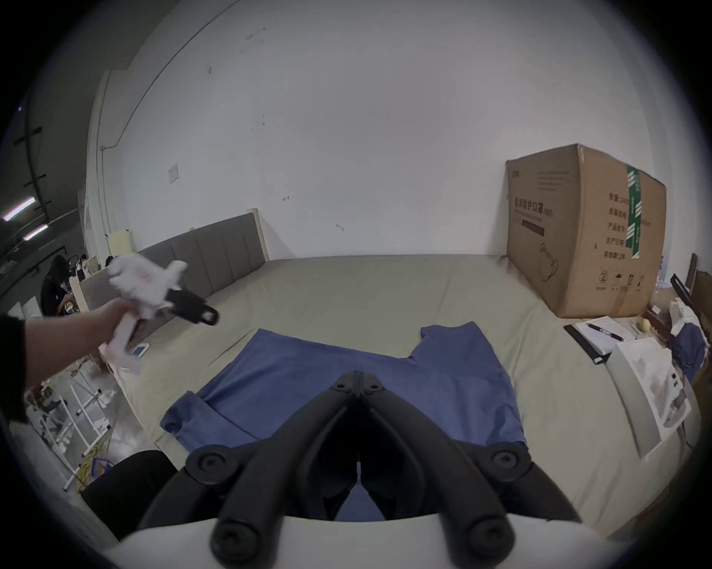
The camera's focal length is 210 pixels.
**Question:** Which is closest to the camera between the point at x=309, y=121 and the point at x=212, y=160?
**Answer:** point at x=309, y=121

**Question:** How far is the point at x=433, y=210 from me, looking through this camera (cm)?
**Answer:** 100.0

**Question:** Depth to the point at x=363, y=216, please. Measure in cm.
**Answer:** 113.3

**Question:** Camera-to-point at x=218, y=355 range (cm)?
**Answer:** 50.0

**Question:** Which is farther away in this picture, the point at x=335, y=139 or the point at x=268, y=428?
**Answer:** point at x=335, y=139

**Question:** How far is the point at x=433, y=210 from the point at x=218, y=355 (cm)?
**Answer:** 110.0

